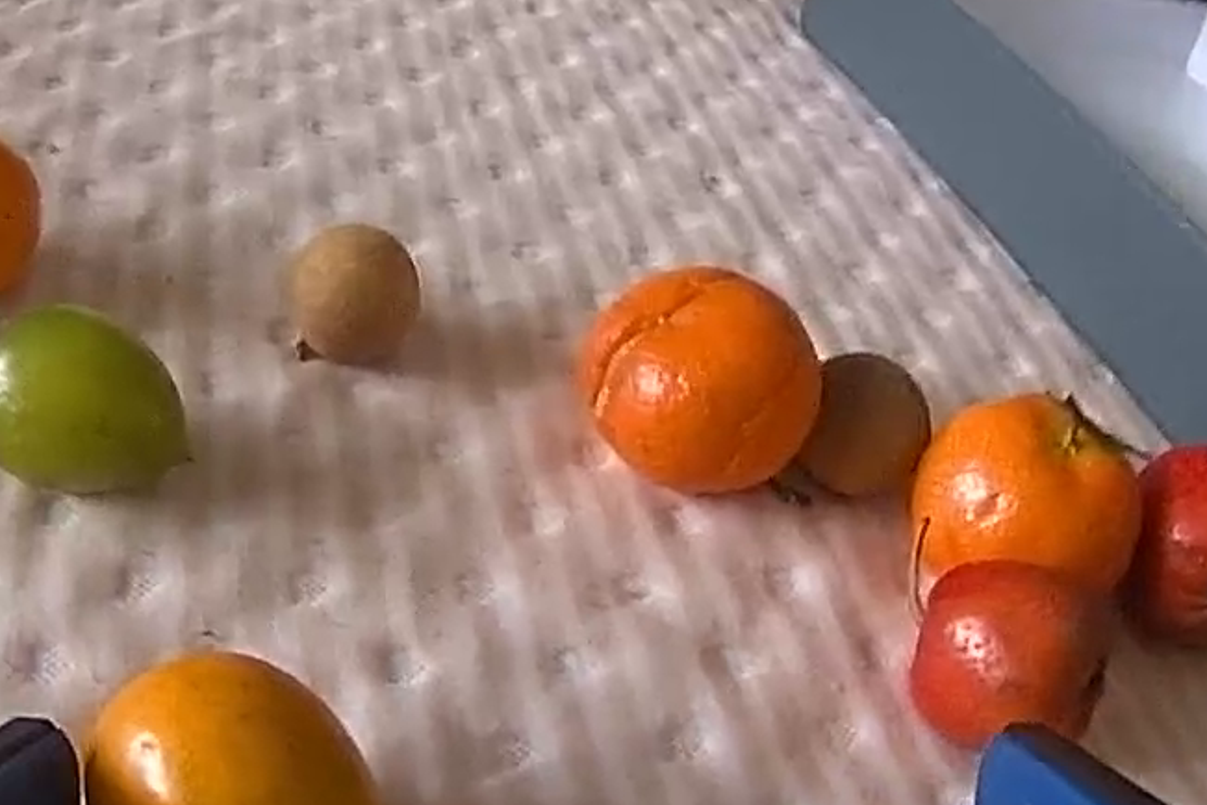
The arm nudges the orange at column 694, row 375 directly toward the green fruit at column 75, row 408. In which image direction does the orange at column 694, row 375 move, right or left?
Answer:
left
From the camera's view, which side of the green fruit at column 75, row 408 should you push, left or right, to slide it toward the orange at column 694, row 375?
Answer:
left
